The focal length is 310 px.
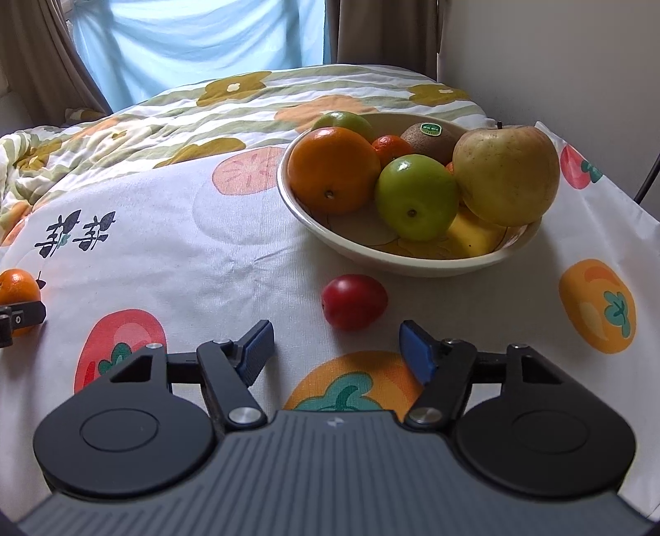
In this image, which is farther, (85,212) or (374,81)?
(374,81)

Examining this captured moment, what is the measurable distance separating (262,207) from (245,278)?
0.070m

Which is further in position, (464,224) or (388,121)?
(388,121)

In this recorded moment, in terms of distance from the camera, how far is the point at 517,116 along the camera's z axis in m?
0.825

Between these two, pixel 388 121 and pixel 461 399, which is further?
pixel 388 121

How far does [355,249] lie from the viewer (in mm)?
157

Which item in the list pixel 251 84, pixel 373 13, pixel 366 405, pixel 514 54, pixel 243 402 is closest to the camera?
pixel 243 402

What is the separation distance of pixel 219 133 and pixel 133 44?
3.447 feet

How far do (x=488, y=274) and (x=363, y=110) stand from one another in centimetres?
72.8

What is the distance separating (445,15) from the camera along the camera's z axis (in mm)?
978

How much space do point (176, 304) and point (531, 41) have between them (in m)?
1.086

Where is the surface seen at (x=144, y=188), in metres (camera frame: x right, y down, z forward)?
(-0.197, -0.070, 0.270)

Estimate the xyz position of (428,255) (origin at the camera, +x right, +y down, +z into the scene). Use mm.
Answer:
(61, 0, 193)

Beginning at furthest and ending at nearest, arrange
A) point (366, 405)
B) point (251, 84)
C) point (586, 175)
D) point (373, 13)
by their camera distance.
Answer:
point (373, 13), point (251, 84), point (586, 175), point (366, 405)

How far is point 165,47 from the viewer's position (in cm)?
107.2

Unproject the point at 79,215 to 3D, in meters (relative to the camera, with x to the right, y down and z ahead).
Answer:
(-0.279, -0.044, 0.250)

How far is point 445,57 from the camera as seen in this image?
1110 millimetres

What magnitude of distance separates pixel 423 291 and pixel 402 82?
3.384ft

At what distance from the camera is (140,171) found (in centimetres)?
65.9

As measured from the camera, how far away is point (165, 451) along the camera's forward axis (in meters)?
0.041

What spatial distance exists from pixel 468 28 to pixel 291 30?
0.821 metres

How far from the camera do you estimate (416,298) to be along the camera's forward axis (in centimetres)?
17.7

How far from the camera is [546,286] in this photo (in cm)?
17.8
